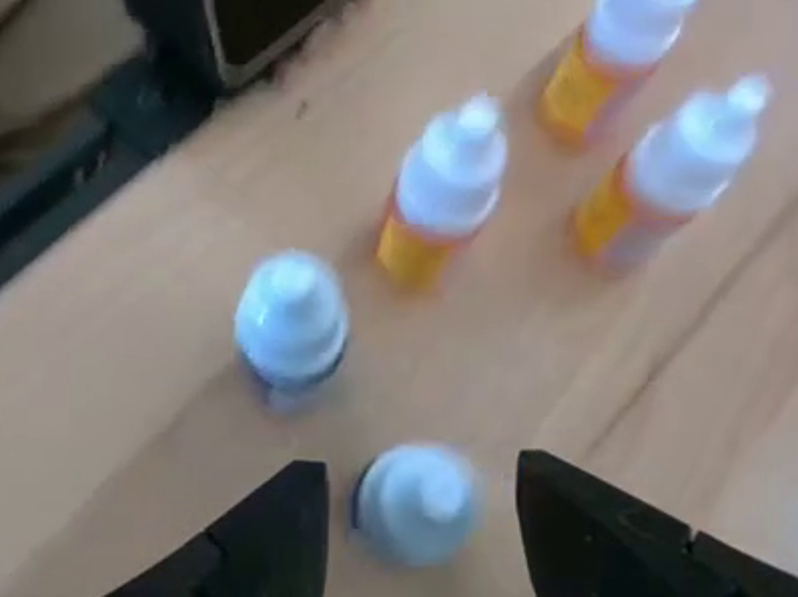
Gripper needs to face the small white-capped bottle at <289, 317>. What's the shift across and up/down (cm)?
left by 2.1, up by 3.0
